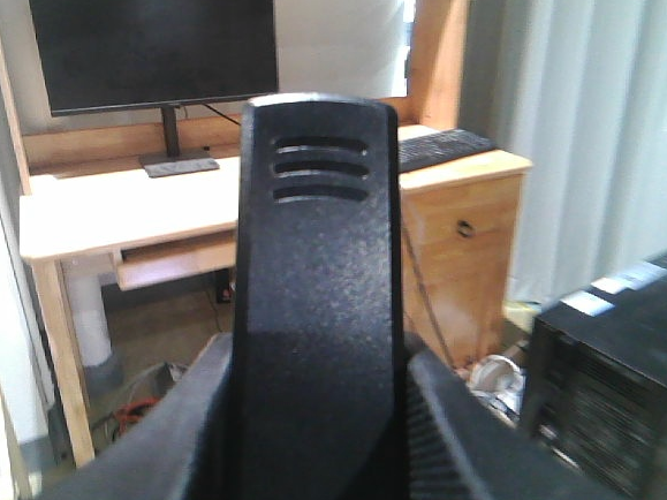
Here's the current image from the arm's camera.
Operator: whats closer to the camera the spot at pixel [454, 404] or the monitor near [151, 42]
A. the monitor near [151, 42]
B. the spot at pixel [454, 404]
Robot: B.
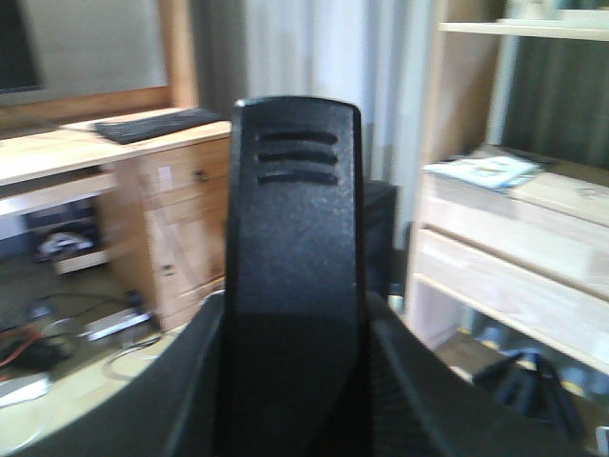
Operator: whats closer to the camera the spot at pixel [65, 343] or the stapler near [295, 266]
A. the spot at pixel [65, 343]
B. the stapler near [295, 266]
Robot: B.
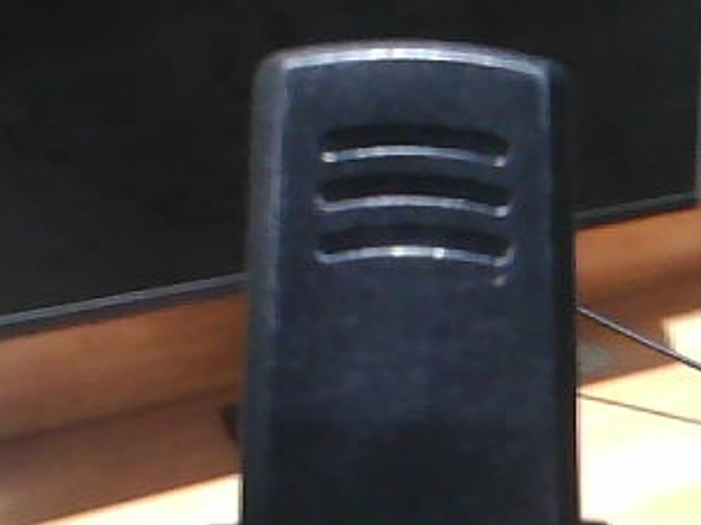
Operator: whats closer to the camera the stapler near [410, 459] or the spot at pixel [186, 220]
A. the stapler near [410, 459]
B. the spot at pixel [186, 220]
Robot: A.
